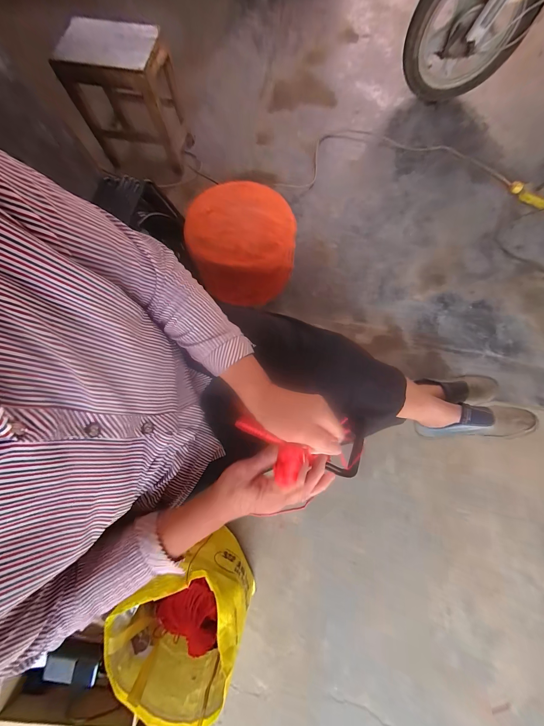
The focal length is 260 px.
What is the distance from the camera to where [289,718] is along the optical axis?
622mm

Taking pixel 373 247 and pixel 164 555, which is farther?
pixel 373 247

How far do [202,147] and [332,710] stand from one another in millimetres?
2023

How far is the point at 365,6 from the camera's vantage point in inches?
49.65

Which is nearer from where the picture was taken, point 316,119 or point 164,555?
point 164,555

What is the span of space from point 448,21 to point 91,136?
52.56 inches

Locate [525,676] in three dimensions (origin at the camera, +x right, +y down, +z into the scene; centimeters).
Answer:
(64.1, 79.2, 65.4)

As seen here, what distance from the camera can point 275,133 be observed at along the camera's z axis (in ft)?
3.614

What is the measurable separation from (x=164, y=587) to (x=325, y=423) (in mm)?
505

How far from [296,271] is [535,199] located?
2.993 feet

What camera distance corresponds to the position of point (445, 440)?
749 mm

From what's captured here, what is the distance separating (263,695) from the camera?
2.079ft

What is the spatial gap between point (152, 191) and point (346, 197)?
2.372ft

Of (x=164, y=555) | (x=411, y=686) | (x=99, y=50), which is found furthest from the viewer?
(x=99, y=50)

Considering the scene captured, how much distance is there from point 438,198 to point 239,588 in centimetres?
139.5

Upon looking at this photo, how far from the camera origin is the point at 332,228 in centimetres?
98.0

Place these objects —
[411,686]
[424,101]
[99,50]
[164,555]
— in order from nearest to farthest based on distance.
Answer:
1. [164,555]
2. [411,686]
3. [99,50]
4. [424,101]

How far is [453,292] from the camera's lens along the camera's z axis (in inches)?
35.04

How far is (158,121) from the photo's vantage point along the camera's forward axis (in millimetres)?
866

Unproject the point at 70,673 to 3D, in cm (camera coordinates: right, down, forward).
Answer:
(-47.9, 73.7, 61.4)

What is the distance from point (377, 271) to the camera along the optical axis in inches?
35.92

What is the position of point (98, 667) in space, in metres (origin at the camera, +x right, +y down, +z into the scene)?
(-0.419, 0.734, 0.624)

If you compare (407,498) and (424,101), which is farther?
(424,101)
